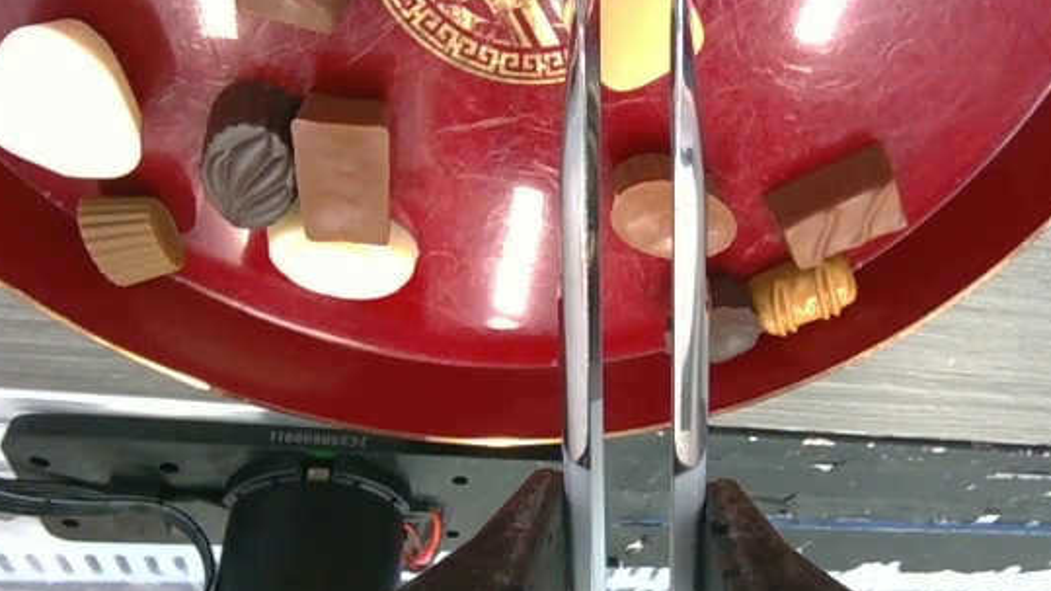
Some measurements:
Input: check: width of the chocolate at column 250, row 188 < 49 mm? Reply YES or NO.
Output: YES.
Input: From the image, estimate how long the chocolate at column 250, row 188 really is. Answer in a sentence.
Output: It's about 34 mm long.
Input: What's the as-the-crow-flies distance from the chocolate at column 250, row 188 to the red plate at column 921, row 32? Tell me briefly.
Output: Around 167 mm, point to point.
